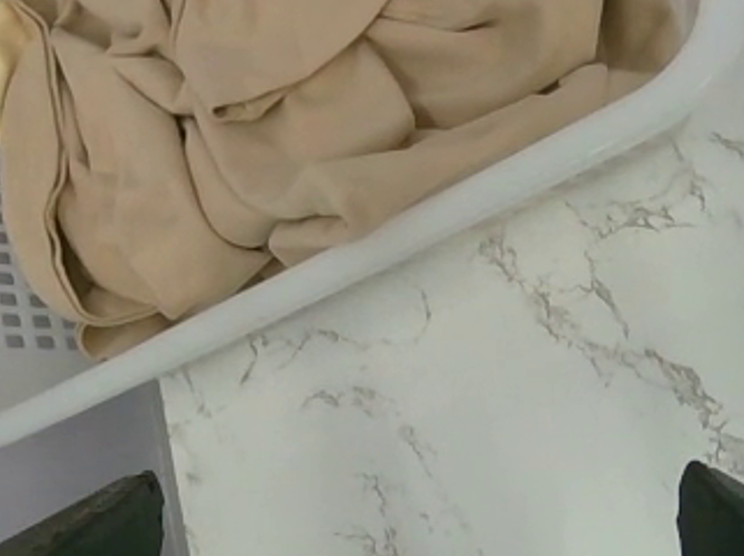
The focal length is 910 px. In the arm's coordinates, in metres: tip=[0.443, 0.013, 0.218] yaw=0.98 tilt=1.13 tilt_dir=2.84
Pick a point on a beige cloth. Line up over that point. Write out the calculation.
Beige cloth: pixel (260, 31)
Going straight down, the gripper lands at: (716, 513)
Error right in the image ≈ -0.143 m
Error up in the image ≈ 0.187 m
Image right, in the arm's axes = (cos(yaw), sin(yaw)) = (cos(0.98), sin(0.98)) = (0.557, 0.830)
Image up, in the arm's axes = (-sin(yaw), cos(yaw)) = (-0.830, 0.557)
Move = error right × image right + error up × image up = -0.143 × (0.557, 0.830) + 0.187 × (-0.830, 0.557) = (-0.235, -0.015) m
New position = tip + move = (0.443, 0.013) + (-0.235, -0.015) = (0.208, -0.002) m
Distance to move = √((-0.235)² + (-0.015)²) = 0.235 m
Already lined up (within 0.02 m)? 0.235 ≥ 0.02, so no
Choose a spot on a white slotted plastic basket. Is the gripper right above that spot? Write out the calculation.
White slotted plastic basket: pixel (8, 371)
Going straight down, the gripper lands at: (716, 513)
Error right in the image ≈ -0.276 m
Error up in the image ≈ 0.064 m
Image right, in the arm's axes = (cos(yaw), sin(yaw)) = (cos(0.98), sin(0.98)) = (0.557, 0.830)
Image up, in the arm's axes = (-sin(yaw), cos(yaw)) = (-0.830, 0.557)
Move = error right × image right + error up × image up = -0.276 × (0.557, 0.830) + 0.064 × (-0.830, 0.557) = (-0.207, -0.193) m
New position = tip + move = (0.443, 0.013) + (-0.207, -0.193) = (0.236, -0.180) m
Distance to move = √((-0.207)² + (-0.193)²) = 0.283 m
Lined up (within 0.02 m)? 0.283 ≥ 0.02, so no
